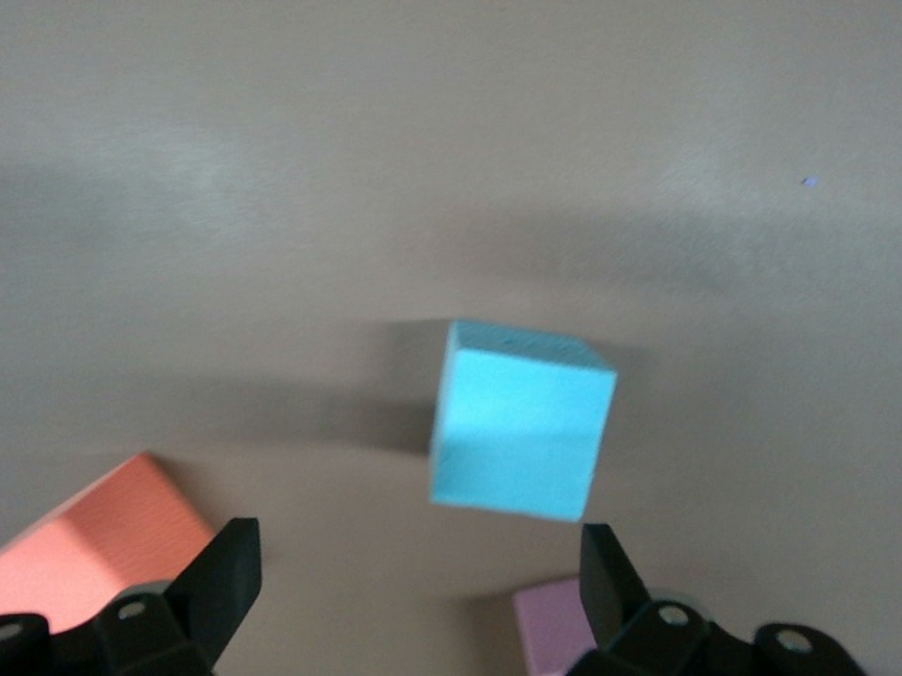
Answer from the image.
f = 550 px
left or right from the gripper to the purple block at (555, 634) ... Right
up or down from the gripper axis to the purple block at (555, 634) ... Down
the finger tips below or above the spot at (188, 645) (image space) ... Above
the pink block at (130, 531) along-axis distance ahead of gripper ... 6.1 centimeters
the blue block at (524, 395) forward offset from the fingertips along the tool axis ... 3.7 centimeters
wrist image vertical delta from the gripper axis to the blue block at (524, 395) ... Up: 4.1 centimeters
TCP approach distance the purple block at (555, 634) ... 8.2 centimeters
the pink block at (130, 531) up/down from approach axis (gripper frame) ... Down: 2.2 centimeters
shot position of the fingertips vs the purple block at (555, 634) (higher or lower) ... Higher
